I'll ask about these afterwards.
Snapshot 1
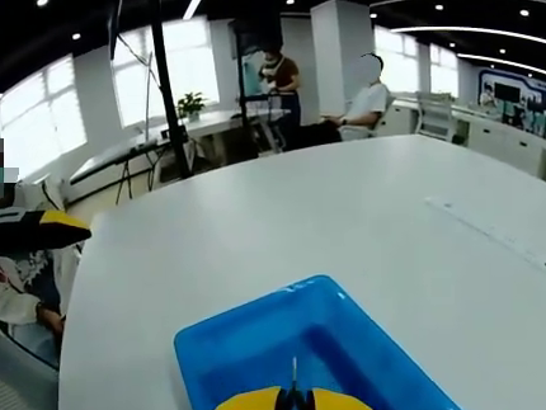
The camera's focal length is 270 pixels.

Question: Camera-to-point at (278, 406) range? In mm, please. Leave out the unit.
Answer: 71

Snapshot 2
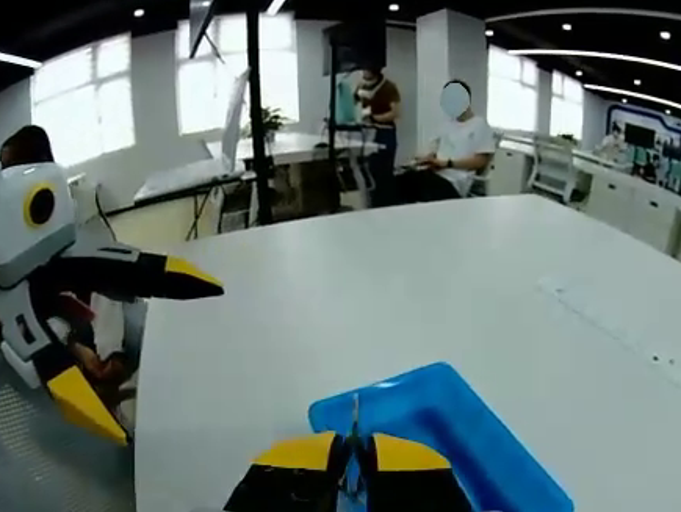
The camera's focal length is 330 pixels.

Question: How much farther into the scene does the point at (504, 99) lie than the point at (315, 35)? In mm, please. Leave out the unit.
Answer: 820

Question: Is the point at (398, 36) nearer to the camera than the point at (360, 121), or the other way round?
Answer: point at (360, 121)

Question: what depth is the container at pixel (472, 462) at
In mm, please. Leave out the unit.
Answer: 206

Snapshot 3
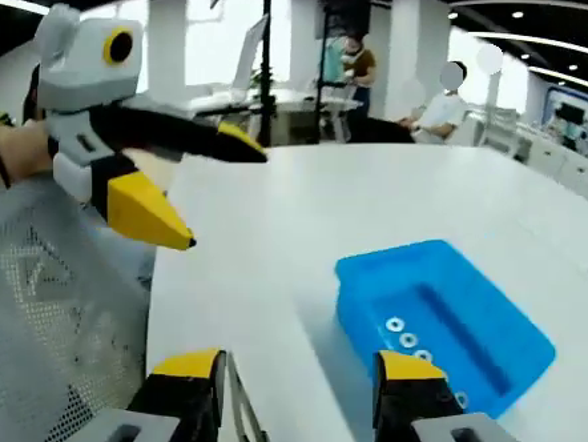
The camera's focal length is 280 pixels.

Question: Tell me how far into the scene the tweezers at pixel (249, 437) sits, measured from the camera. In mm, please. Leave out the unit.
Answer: 139

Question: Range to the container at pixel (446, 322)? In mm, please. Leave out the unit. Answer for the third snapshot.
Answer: 217

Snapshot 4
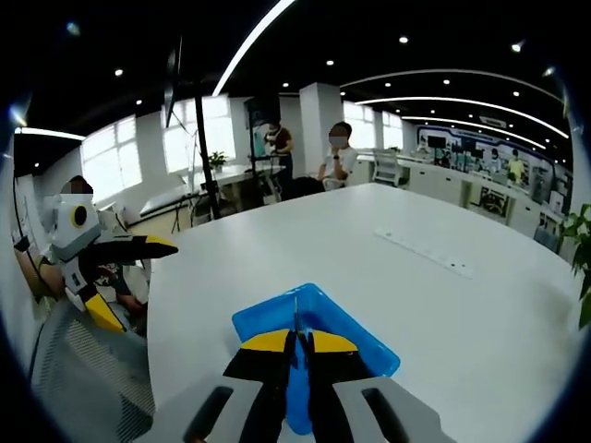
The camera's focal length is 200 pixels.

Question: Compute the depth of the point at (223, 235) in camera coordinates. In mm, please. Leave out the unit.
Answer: 551

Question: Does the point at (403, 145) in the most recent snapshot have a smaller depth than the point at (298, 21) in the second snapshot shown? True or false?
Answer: False

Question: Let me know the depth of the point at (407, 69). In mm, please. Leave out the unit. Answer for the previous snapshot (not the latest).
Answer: 3187

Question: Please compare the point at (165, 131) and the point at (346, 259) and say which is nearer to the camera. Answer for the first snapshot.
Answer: point at (346, 259)

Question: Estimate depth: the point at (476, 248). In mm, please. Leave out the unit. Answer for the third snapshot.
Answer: 328

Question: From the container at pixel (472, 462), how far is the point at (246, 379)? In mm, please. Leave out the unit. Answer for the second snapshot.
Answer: 224

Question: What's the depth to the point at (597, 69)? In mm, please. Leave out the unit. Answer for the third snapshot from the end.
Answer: 3747

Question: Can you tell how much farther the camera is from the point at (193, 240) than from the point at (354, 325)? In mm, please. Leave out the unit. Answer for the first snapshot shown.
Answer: 213

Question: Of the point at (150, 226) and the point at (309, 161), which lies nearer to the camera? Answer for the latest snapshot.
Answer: point at (150, 226)

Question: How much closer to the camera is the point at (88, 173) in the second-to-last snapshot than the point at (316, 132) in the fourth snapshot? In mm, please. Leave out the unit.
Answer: 3378

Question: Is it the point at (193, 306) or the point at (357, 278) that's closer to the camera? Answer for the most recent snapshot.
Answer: point at (193, 306)

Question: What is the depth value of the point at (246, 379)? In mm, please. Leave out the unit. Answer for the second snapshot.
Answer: 307

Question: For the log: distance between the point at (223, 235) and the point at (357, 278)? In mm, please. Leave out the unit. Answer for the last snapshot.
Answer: 400

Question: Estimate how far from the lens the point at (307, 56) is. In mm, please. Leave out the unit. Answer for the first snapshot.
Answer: 4158

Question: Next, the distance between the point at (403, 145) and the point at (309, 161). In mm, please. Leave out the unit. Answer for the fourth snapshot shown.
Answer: 4249

